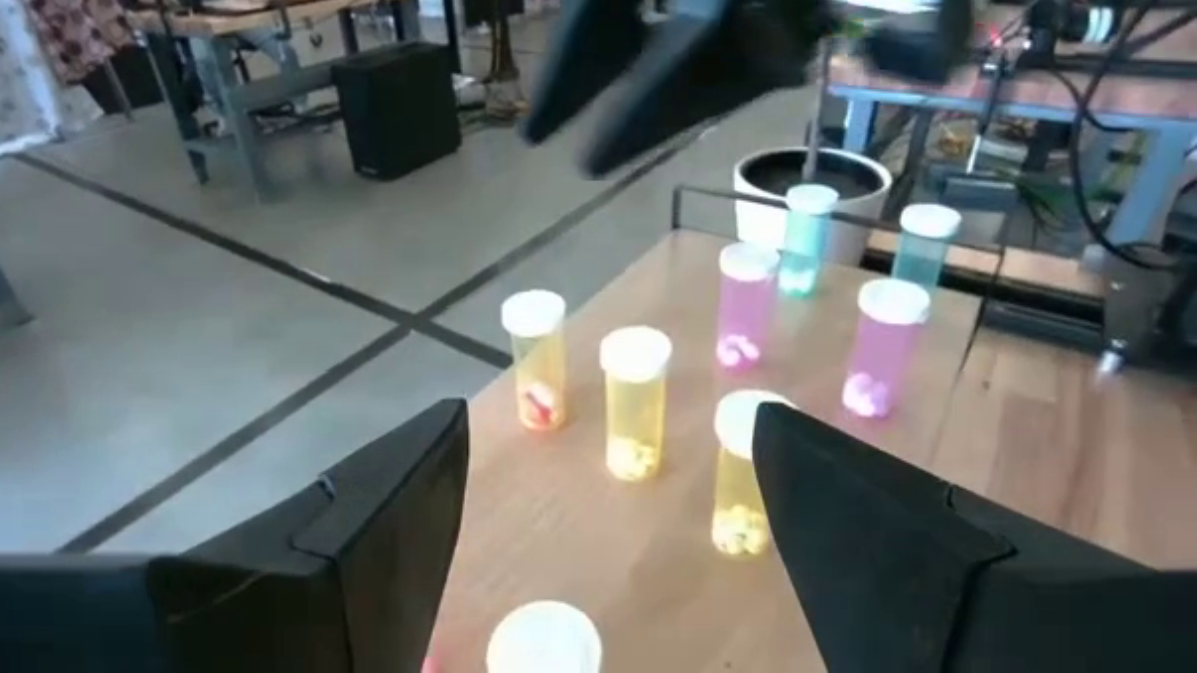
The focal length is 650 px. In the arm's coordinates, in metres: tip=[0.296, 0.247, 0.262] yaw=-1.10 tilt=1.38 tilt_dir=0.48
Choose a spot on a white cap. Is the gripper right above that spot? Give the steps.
White cap: at (544, 638)
Spot straight below the gripper: below the image
Error right in the image ≈ -0.019 m
Error up in the image ≈ 0.006 m
Image right, in the arm's axes = (cos(yaw), sin(yaw)) = (cos(-1.10), sin(-1.10)) = (0.454, -0.891)
Image up, in the arm's axes = (-sin(yaw), cos(yaw)) = (0.891, 0.454)
Move = error right × image right + error up × image up = -0.019 × (0.454, -0.891) + 0.006 × (0.891, 0.454) = (-0.003, 0.020) m
Goal = tip + move = (0.296, 0.247) + (-0.003, 0.020) = (0.293, 0.267) m
Distance to move = √((-0.003)² + 0.020²) = 0.02022 m
Lined up (within 0.02 m)? 0.02022 ≥ 0.02, so no
